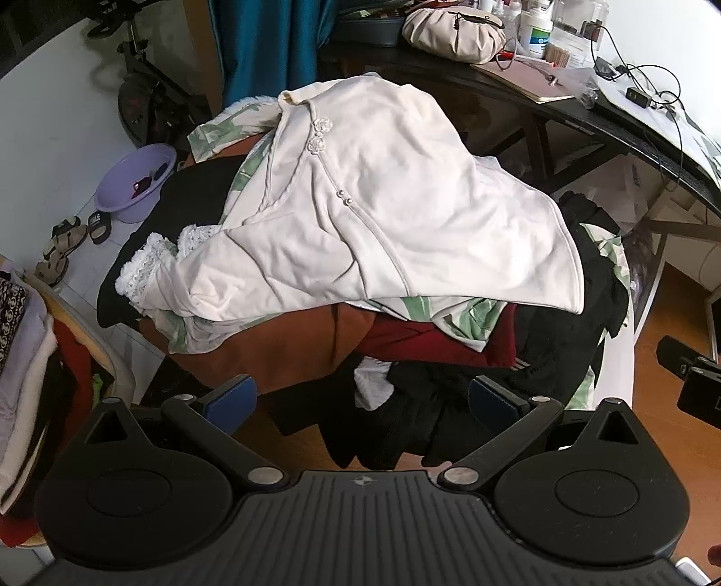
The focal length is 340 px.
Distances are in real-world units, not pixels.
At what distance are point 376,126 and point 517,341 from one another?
343mm

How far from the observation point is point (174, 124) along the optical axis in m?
0.99

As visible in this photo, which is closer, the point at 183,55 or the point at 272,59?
the point at 272,59

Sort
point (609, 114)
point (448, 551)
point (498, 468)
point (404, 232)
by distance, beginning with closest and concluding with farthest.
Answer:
1. point (448, 551)
2. point (498, 468)
3. point (404, 232)
4. point (609, 114)

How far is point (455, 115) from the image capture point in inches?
37.59

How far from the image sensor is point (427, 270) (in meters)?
0.40

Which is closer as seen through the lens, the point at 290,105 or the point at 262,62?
the point at 290,105

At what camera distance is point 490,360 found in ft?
1.31

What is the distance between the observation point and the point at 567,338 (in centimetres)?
41.2

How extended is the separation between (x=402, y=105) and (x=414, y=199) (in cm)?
15.8

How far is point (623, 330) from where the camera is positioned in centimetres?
48.1

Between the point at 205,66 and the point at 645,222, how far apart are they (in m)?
1.52

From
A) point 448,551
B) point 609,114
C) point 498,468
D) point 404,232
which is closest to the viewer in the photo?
point 448,551

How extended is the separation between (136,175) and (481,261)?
1.66 metres

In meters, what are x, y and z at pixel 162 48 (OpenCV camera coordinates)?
(-1.050, -1.313, 1.142)

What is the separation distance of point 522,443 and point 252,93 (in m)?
0.78

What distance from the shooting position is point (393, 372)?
417mm

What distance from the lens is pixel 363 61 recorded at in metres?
0.57

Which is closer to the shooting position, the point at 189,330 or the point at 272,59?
the point at 189,330

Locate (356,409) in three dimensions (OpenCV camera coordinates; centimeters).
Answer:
(-0.8, 14.1, 41.4)

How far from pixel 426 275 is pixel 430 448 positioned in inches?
9.02

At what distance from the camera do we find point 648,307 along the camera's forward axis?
897 millimetres

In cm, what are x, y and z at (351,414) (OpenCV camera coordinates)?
(-1.5, 14.9, 41.6)
